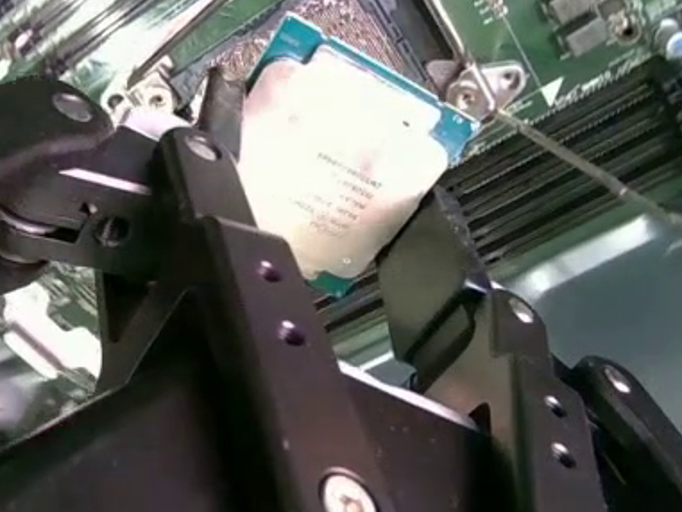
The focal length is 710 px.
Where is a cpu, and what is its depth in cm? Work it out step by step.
Pixel: (337, 167)
Endpoints: (241, 110), (411, 213)
Apparent size = sqrt((411 - 241)**2 + (213 - 110)**2) = 199 px
Physical size ~ 4.4 cm
Distance = focal length * physical size / apparent size = 710 * 4.4 / 199 = 15.7 cm
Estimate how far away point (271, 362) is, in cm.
7.5
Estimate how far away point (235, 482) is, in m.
0.069
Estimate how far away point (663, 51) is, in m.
0.185
